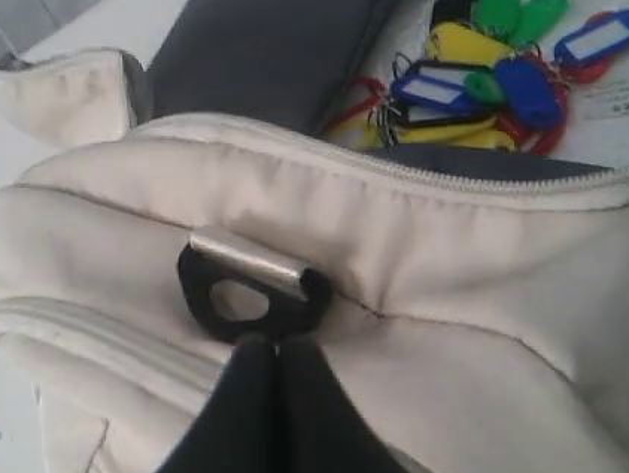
[INFO] lens-to-pixel <577, 76> distance (inches): 13.9
[INFO] direct distance pixel <465, 221>–pixel <607, 103> (inches): 7.4
[INFO] d(pixel <365, 97>, pixel <382, 172>) (inches): 7.1
[INFO] more distant: pixel <365, 97> or pixel <382, 172>: pixel <365, 97>
[INFO] true distance pixel <513, 60> to pixel <577, 76> (inches): 1.2
[INFO] farther one between pixel <503, 329> and pixel <513, 60>: pixel <513, 60>
[INFO] pixel <465, 221> z-depth (inches): 7.5
[INFO] distance camera to pixel <607, 103> (inches): 13.6
